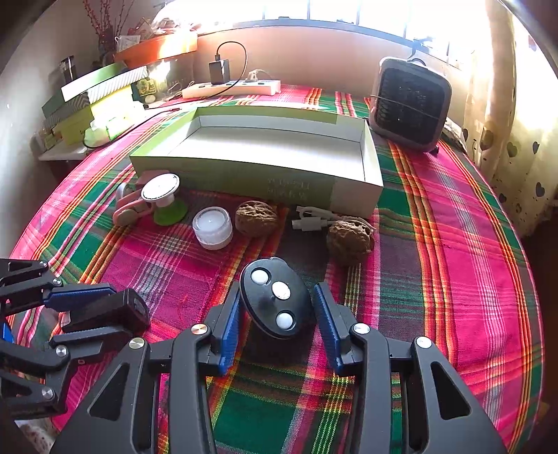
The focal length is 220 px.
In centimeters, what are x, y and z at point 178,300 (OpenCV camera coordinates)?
(-6.4, 4.3, 12.3)

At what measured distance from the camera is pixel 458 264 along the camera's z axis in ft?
0.449

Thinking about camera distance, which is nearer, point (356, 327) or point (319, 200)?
point (356, 327)

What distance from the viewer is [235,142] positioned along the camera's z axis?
248 millimetres

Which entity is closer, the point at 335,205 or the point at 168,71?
the point at 335,205

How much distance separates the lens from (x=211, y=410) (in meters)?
0.081

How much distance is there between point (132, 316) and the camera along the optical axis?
0.096 metres

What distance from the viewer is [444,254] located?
0.144 m

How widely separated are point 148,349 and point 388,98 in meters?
0.354

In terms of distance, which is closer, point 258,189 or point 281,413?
point 281,413

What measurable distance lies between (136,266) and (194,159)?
0.099m

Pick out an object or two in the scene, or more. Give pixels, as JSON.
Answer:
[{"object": "big open green-and-white cardboard box", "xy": [370, 167]}]

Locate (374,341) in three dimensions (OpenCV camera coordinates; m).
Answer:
(0.036, 0.040, 0.068)

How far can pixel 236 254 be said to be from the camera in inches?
5.78

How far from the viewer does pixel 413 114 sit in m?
0.220

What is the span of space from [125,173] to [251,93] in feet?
1.116

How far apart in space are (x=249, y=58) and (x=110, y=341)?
737 millimetres

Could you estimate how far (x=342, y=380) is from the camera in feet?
0.306
